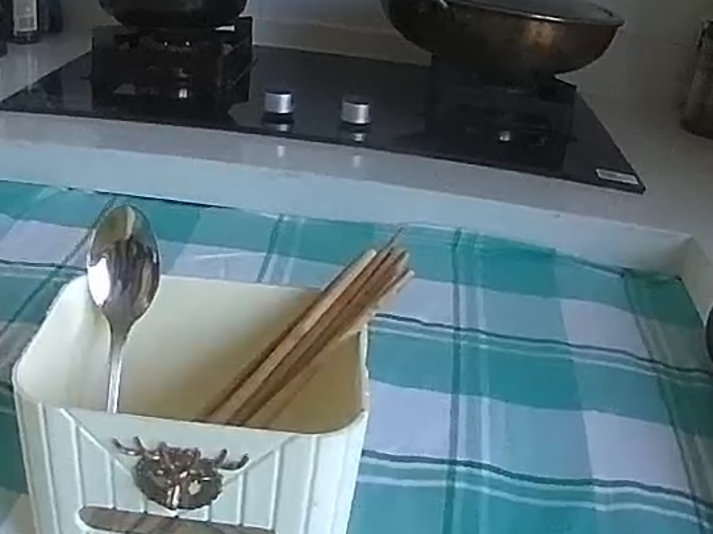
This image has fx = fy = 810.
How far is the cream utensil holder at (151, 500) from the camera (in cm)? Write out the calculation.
Physical span: about 15.3 cm
Edges: (19, 422), (358, 460)
Apparent span = sqrt((358 - 19)^2 + (460 - 422)^2) = 341 px
Depth = focal length * physical span / apparent span = 810 * 15.3 / 341 = 36.3 cm
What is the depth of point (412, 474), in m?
0.495
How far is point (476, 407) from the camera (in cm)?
55.7
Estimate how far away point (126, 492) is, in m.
0.363
